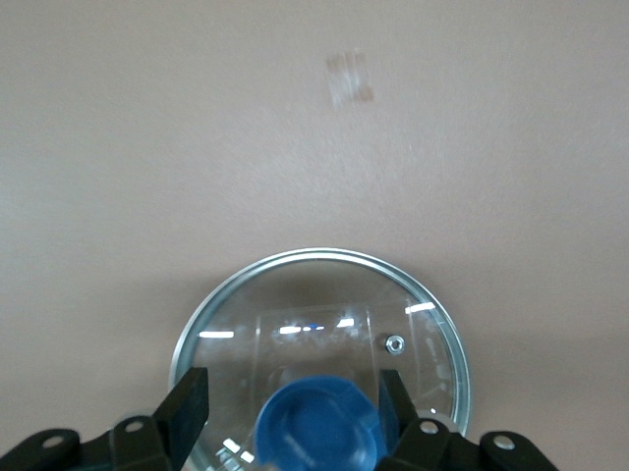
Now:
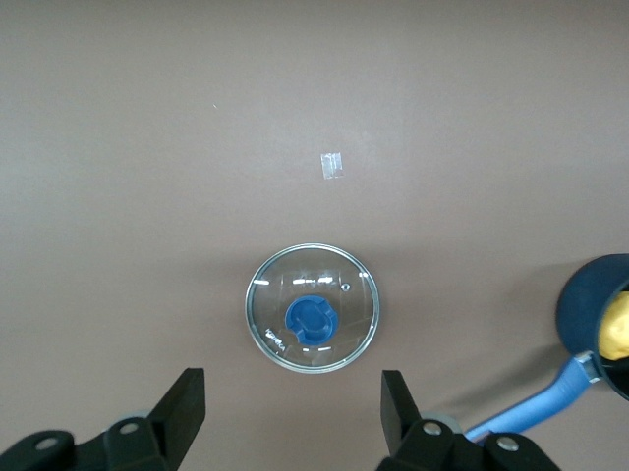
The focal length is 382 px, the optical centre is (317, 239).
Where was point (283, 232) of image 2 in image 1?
[250, 226]
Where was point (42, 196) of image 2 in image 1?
out of view
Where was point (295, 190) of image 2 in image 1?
[272, 136]
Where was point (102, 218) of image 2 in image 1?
out of view
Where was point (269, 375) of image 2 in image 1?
out of view
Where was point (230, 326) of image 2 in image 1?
hidden
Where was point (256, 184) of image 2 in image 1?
[187, 127]
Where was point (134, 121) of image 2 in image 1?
out of view
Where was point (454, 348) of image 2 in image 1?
out of view
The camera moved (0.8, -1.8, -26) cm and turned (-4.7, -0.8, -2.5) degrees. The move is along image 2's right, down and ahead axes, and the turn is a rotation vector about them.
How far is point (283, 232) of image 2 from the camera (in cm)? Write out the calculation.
Match in image 1: (250, 226)
Lens distortion: small
With the camera's turn undone = (250, 226) rotated by (4.7, 0.8, 2.5) degrees = (256, 192)
Parallax in y = 192 - 232 = -40 px
Pixels from centre = 192 - 239 = -47 px
Depth = (focal length * move down - pixels from centre * move ahead) / parallax = (382 * (-1.8) - (-47) * (-26)) / (-40) = (-687.6 - 1222) / (-40) = -1909.6 / (-40) = 47.7 cm
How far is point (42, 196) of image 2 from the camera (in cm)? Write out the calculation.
Match in image 1: out of view, so can't triangulate
Estimated depth ~ 47.7 cm
